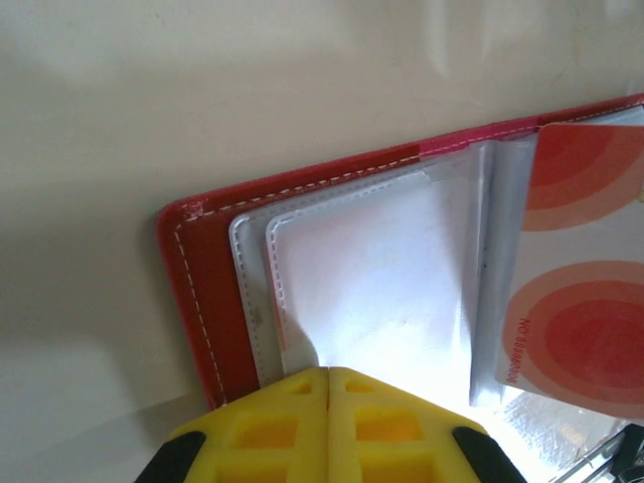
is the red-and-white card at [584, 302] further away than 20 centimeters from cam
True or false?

false

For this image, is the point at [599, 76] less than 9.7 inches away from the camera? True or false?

true

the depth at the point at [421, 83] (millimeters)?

Close to 88 millimeters.

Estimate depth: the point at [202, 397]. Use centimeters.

I'd estimate 8.9 centimeters.

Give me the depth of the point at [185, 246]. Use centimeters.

7.0 centimeters or so.

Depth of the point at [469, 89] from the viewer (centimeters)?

Depth: 9.6 centimeters.

